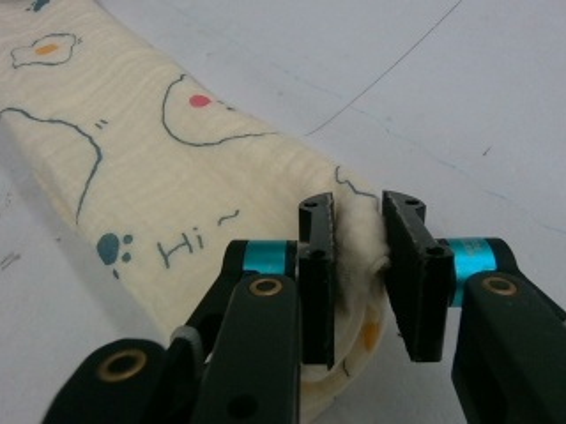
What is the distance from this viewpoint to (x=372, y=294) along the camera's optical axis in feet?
0.285

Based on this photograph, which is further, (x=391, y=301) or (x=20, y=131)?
(x=20, y=131)

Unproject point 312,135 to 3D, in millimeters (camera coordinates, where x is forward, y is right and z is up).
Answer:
(153, 12, 31)

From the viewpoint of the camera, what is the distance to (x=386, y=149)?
14.2 cm

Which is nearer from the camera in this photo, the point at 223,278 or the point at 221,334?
the point at 221,334

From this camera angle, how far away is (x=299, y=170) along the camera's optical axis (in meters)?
0.110

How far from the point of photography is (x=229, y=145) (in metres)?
0.120

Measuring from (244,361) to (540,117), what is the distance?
0.138 metres

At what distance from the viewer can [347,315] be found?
0.084 m

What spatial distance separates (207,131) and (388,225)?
6.6 cm

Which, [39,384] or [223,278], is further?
[39,384]

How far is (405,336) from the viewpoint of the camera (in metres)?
0.077

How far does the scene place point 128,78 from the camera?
0.162m

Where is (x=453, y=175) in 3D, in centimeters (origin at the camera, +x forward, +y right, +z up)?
(12.9, 6.0, 1.3)

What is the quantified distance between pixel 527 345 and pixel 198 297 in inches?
2.81

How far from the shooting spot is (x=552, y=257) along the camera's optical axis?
4.25 inches

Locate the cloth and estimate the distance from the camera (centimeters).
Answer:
(147, 151), 13.0 centimeters

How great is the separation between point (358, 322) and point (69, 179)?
0.364 feet
